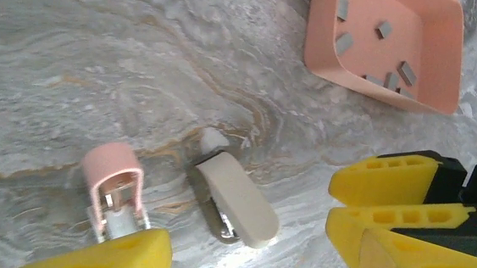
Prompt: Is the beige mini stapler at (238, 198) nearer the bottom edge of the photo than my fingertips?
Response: No.

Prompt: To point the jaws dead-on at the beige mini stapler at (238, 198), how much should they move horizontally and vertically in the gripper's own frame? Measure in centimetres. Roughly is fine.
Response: The alignment correction needed for the beige mini stapler at (238, 198) in the tool frame is 2 centimetres to the left and 6 centimetres down.

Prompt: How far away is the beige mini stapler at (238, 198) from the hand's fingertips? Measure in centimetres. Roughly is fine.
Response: The beige mini stapler at (238, 198) is 11 centimetres away.

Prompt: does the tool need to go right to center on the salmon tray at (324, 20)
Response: Yes

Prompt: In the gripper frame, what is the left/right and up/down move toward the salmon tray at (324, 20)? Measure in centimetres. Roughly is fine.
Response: To center the salmon tray at (324, 20) on the tool axis, the gripper moves 5 centimetres to the right and 3 centimetres up.

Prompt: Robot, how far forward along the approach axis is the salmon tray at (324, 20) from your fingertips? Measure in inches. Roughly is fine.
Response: Approximately 8 inches.

